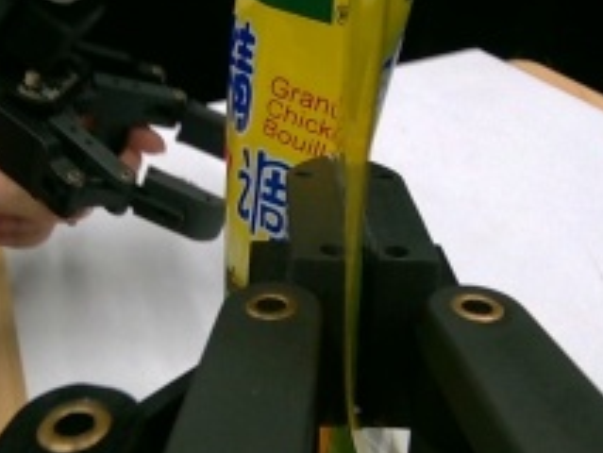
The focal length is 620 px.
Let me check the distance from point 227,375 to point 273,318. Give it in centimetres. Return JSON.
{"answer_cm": 1.0}

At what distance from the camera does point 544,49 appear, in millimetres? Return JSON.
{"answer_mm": 1487}

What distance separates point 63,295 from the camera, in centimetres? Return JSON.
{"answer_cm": 36.4}

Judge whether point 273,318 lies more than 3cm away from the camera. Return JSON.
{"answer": true}

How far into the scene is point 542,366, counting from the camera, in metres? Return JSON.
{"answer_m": 0.063}

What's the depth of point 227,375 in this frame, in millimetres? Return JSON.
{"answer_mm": 61}

